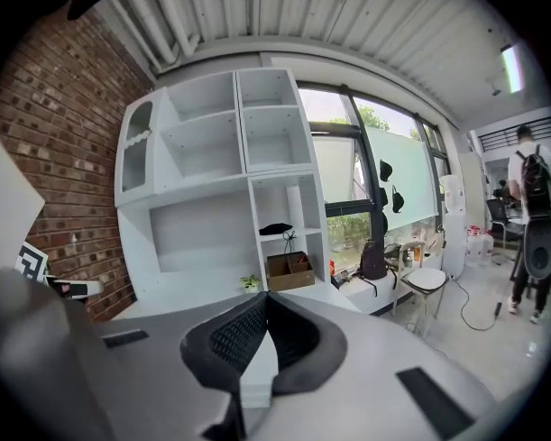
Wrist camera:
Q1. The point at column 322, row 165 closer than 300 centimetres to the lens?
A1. Yep.

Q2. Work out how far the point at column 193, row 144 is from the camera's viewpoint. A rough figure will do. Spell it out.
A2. Sixty-five centimetres.

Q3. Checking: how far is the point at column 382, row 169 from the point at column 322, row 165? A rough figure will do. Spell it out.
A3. Eighty centimetres.

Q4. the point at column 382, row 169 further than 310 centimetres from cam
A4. Nope.

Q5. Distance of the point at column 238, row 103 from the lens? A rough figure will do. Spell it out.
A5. Fifty centimetres.

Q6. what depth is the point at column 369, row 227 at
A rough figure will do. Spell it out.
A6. One hundred thirty-four centimetres.

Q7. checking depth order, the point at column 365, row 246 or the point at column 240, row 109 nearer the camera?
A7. The point at column 240, row 109.

